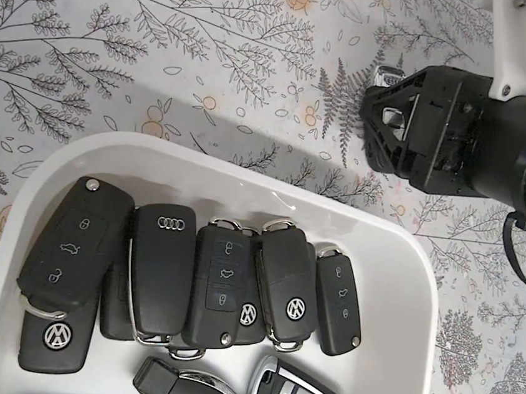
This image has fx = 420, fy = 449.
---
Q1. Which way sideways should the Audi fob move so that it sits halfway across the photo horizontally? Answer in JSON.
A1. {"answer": "right"}

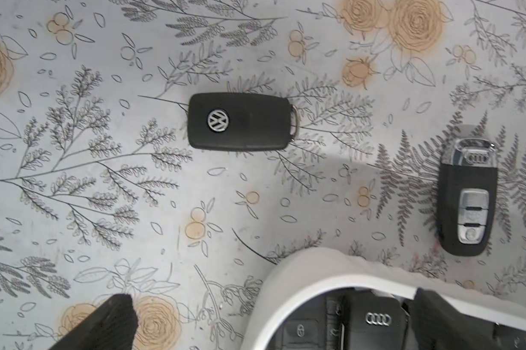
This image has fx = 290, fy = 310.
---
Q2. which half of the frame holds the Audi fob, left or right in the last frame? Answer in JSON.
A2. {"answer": "right"}

